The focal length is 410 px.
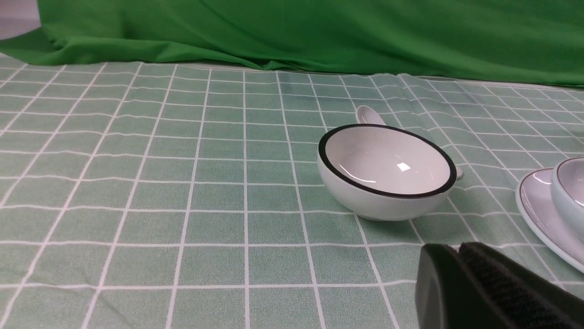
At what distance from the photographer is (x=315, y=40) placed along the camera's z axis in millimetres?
611

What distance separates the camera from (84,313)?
0.823 ft

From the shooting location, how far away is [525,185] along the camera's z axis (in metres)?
0.392

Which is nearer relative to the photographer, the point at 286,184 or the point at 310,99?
the point at 286,184

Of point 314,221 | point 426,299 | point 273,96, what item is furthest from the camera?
point 273,96

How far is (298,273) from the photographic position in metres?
0.296

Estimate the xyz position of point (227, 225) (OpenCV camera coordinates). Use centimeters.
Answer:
(-5.2, 4.4, 32.9)

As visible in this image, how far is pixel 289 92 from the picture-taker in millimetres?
552

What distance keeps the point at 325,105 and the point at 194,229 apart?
273 millimetres

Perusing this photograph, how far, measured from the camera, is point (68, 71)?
20.79 inches

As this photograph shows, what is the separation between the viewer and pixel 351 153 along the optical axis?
0.374 metres

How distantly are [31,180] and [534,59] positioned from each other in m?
0.717

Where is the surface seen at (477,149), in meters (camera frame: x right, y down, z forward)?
(0.211, -0.023, 0.474)

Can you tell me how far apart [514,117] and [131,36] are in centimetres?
54.1

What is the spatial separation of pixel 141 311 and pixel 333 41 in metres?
0.479

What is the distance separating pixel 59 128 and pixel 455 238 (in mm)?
390

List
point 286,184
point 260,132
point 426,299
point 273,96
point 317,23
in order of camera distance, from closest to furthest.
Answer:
point 426,299
point 286,184
point 260,132
point 273,96
point 317,23

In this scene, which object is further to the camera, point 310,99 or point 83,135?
point 310,99

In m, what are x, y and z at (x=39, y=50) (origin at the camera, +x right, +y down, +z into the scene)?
(-0.334, -0.156, 0.546)

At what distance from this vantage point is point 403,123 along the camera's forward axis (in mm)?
508

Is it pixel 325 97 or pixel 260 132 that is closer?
pixel 260 132

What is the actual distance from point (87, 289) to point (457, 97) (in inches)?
20.79

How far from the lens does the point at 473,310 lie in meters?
0.086
